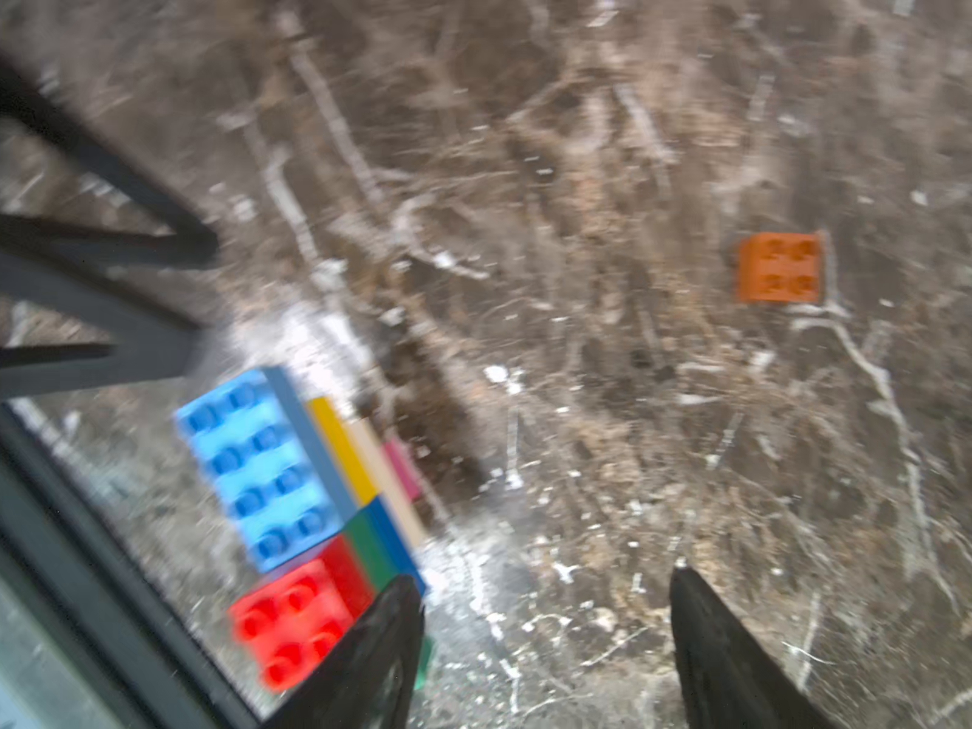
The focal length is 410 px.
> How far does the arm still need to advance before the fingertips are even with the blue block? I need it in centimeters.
5.0
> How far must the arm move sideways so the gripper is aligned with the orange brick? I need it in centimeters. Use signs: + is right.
11.8
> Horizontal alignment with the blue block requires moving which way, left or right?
left
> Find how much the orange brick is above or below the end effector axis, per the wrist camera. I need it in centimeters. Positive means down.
-3.5
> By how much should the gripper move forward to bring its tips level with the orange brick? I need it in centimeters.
14.4
